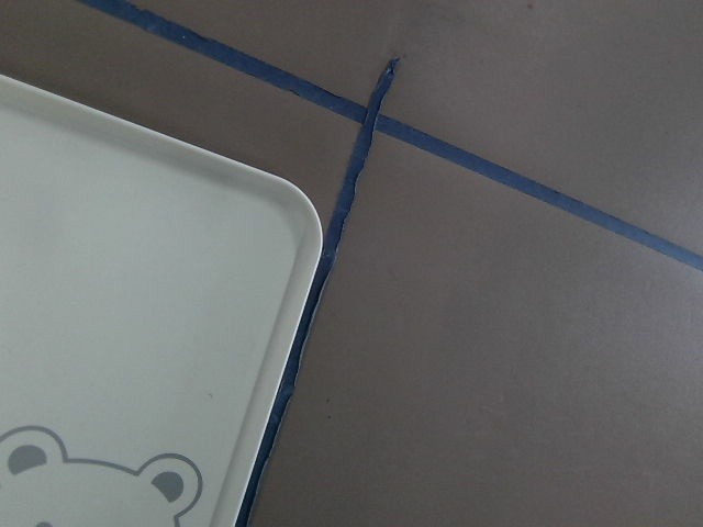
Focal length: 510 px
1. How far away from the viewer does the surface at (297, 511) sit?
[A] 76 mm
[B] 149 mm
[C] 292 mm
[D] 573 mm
[C] 292 mm
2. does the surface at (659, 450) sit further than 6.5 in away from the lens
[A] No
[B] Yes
[B] Yes
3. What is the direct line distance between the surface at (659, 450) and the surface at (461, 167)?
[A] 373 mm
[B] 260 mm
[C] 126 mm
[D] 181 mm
[B] 260 mm
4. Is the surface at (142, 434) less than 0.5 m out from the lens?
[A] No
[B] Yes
[B] Yes
